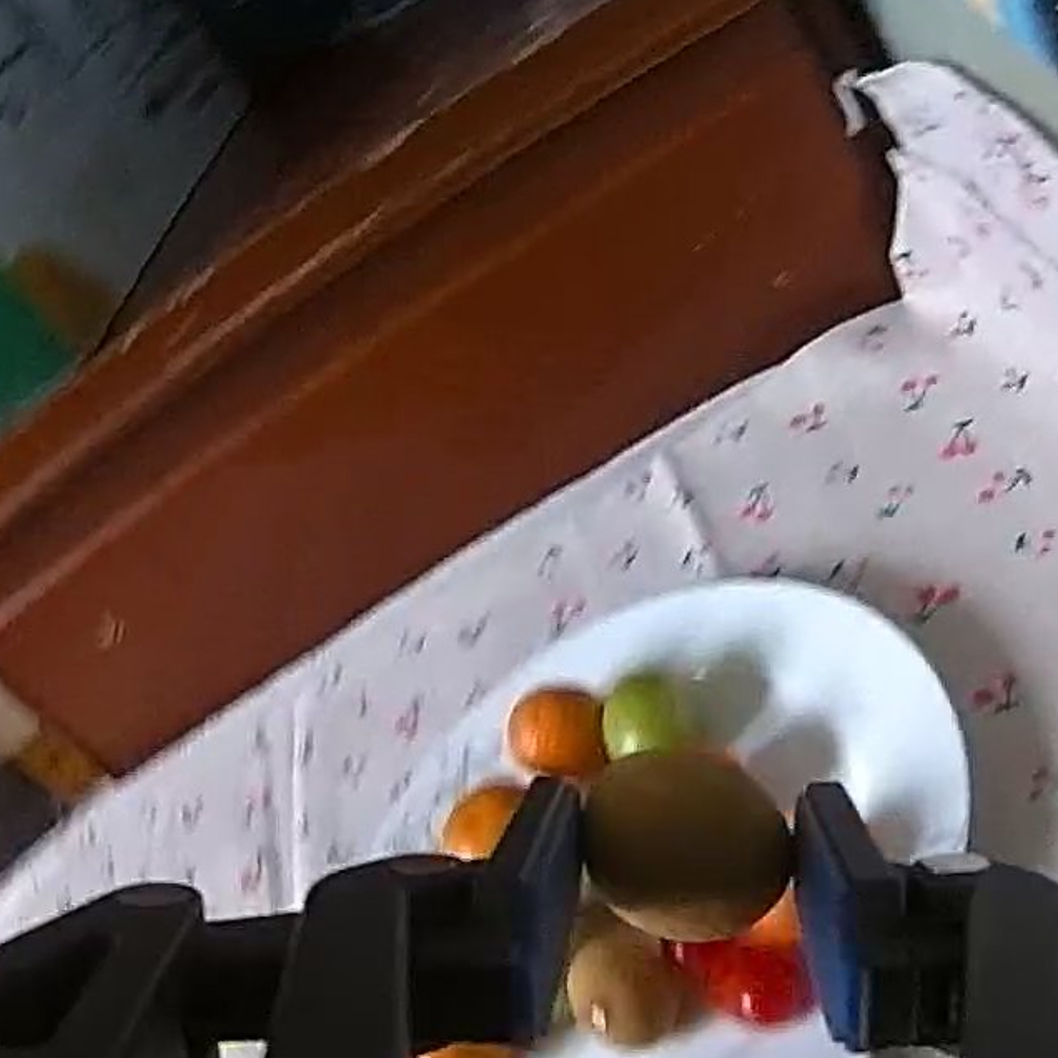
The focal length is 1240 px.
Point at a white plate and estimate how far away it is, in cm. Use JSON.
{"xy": [812, 687], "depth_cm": 36.2}
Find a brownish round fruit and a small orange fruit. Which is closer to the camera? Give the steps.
Brownish round fruit: pixel (692, 852), depth ≈ 13.7 cm
Small orange fruit: pixel (553, 732), depth ≈ 37.1 cm
Compare the depths: 13.7 < 37.1
Closer: brownish round fruit
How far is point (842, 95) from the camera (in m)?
0.439
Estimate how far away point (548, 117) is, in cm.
40.5
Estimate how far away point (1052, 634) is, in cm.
34.0
